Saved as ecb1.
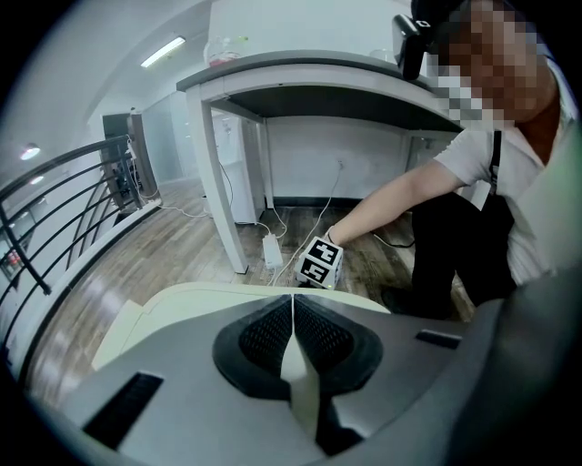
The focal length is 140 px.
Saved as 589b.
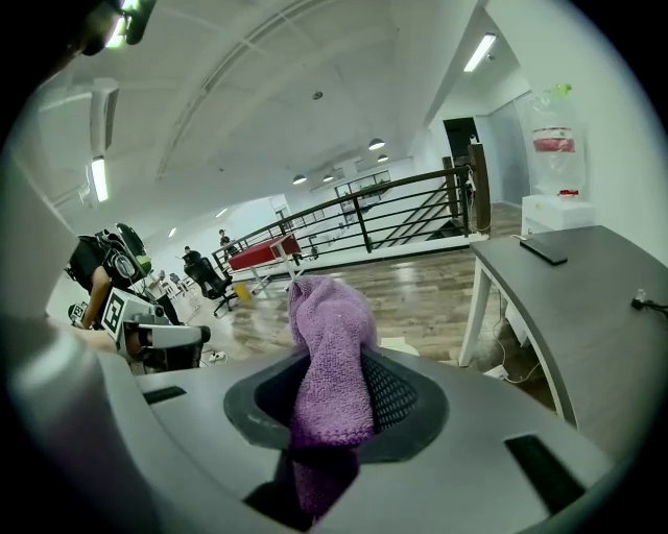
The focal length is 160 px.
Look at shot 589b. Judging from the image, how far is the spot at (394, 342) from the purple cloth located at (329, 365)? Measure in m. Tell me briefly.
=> Estimated: 0.658m.
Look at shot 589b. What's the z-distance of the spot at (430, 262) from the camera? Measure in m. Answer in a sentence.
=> The spot at (430, 262) sits about 1.769m away.
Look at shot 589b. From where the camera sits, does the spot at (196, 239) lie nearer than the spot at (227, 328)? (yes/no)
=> No
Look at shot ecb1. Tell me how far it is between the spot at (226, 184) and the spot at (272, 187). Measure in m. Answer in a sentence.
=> That's roughly 0.420m.
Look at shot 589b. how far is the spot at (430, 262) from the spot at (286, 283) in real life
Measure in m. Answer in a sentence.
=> The distance is about 2.231m.
